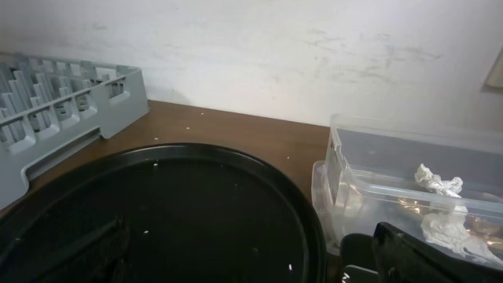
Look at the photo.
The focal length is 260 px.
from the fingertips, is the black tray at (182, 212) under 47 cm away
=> yep
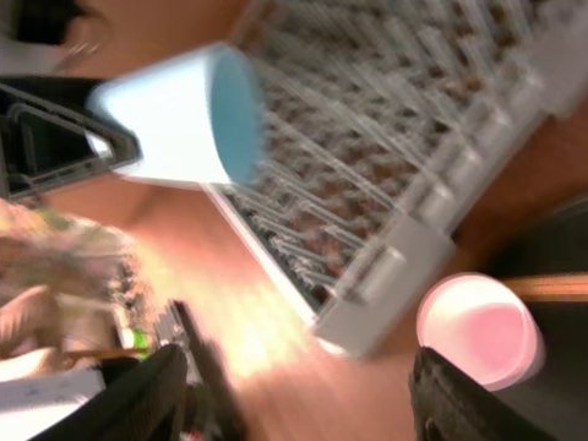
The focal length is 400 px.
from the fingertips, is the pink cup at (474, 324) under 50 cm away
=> yep
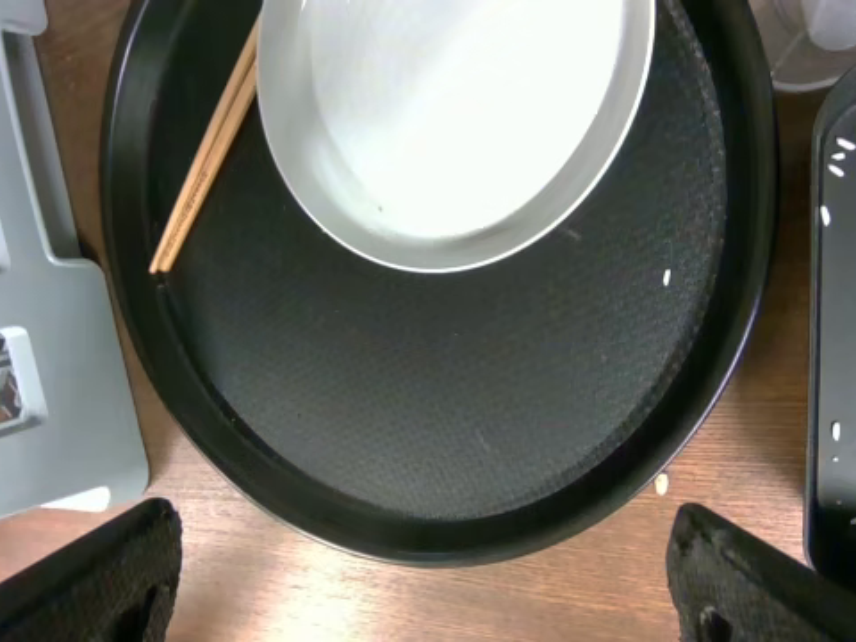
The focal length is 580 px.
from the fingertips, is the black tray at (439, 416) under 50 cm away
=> yep
